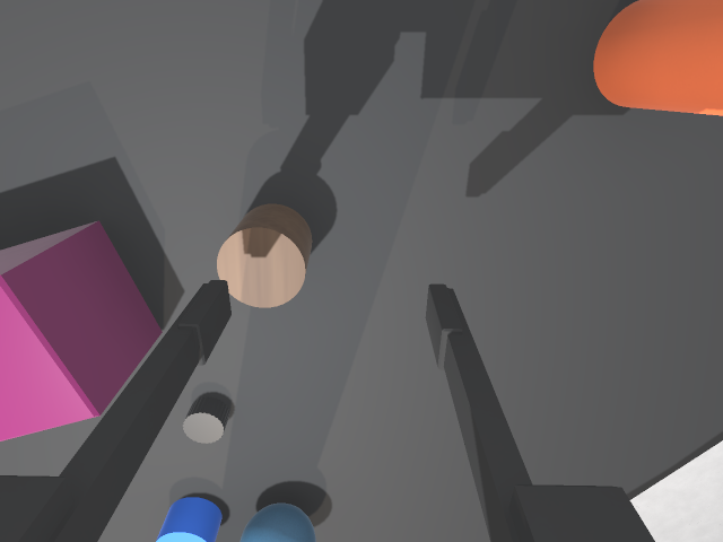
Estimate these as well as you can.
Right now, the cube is 9.4 cm from the gripper tips.
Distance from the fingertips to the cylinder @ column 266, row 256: 3.5 cm.
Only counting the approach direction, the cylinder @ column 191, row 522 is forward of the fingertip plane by 3.5 cm.
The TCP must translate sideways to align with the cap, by 6.8 cm left.
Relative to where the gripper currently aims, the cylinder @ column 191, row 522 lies 8.5 cm left and 16.3 cm down.
